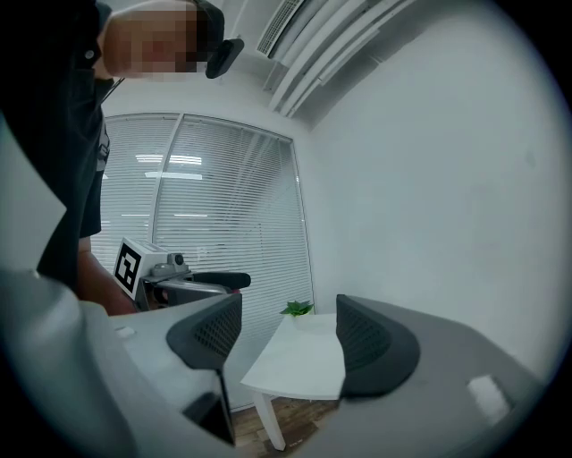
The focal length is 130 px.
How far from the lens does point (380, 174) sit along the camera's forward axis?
0.910 m

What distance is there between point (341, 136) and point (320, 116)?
1.835 ft

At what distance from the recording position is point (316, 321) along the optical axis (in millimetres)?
725

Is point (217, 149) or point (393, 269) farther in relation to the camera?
point (217, 149)

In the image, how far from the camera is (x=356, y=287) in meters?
1.059

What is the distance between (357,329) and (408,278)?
106.4 cm

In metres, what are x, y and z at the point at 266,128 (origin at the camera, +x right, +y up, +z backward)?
(-0.205, 1.009, -1.198)

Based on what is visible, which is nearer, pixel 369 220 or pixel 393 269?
pixel 393 269

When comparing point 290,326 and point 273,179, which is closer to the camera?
point 290,326

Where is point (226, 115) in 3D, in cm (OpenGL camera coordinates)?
(-57.5, 106.3, -101.6)

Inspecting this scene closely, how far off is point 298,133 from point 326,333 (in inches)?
74.44

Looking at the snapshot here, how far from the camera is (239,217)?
909 millimetres

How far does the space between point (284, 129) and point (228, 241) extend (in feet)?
4.453

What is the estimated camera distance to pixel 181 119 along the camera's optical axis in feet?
2.576

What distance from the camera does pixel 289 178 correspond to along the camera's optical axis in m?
1.224

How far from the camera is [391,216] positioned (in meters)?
0.846

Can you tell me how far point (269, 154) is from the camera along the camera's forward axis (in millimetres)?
1175
